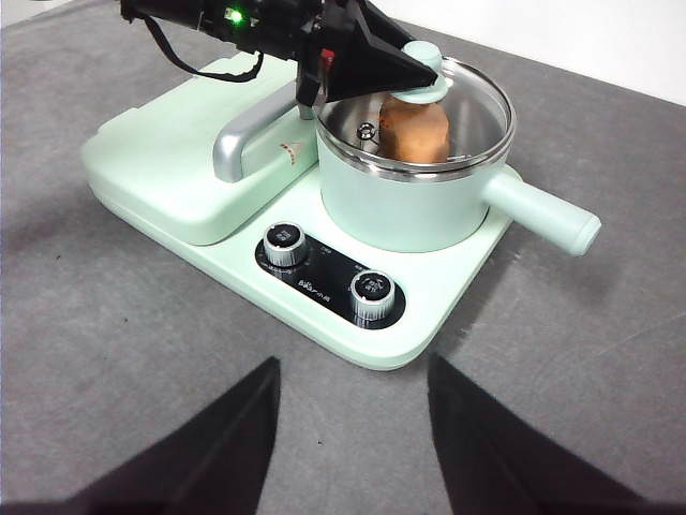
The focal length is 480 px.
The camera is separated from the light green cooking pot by 36.0cm.
